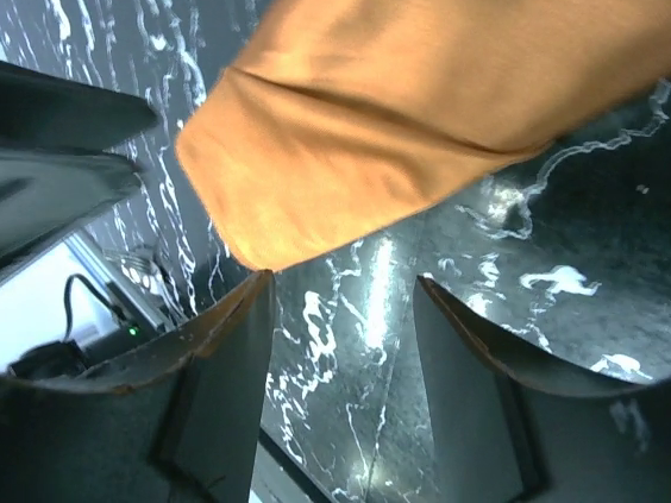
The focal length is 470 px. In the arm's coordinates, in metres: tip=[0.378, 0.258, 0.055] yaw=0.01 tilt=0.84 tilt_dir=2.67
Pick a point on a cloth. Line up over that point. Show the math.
Cloth: at (415, 62)
Spot straight below the gripper: (425, 231)
Error right in the picture ~ 0.005 m, ignoring height (the point only appears left of the landing spot because of the viewpoint)
Error up in the picture ~ 0.065 m
Picture right, in the arm's axes = (cos(yaw), sin(yaw)) = (cos(0.01), sin(0.01)) = (1.000, 0.010)
Picture up, in the arm's axes = (-sin(yaw), cos(yaw)) = (-0.010, 1.000)
Move = error right * picture right + error up * picture up = 0.005 * (1.000, 0.010) + 0.065 * (-0.010, 1.000) = (0.004, 0.065) m
Target = tip + move = (0.378, 0.258) + (0.004, 0.065) = (0.382, 0.323) m
Distance to move = sqrt(0.004**2 + 0.065**2) = 0.065 m
Lined up to begin with (within 0.02 m)? 0.065 >= 0.02, so no
